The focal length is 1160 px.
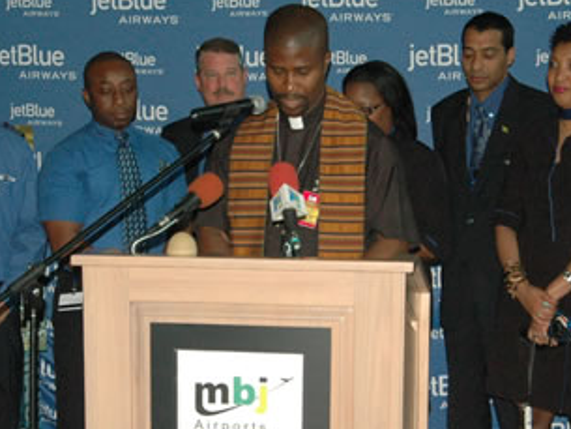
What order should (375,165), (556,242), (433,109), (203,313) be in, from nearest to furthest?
(203,313)
(375,165)
(556,242)
(433,109)

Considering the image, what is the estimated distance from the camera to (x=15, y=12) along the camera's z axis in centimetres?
540

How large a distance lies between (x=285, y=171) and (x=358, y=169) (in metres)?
0.54

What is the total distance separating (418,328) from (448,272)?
1.72 meters

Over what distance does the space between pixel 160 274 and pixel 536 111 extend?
2.23 m

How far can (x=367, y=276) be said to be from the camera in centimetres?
259

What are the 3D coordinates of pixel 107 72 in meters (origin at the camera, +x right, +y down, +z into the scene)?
(-0.64, -0.51, 4.23)

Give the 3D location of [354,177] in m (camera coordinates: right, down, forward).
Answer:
(0.19, -0.10, 3.12)

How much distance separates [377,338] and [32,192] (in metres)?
2.06

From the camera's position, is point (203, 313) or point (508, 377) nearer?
point (203, 313)

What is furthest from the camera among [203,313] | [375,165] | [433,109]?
[433,109]

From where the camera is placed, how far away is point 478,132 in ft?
15.1

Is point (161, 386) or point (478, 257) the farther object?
point (478, 257)

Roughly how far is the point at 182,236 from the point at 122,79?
5.47ft

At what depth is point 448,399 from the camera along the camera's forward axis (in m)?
4.79

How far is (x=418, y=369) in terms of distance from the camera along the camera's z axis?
3.01 m

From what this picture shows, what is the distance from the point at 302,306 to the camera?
261 centimetres

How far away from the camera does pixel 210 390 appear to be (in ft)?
8.69

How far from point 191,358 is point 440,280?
2530mm

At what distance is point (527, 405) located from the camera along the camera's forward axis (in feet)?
13.7

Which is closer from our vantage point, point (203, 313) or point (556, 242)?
point (203, 313)

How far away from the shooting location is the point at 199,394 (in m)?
2.66

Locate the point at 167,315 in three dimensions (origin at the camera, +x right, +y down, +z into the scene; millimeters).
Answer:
(-272, 234, 2676)
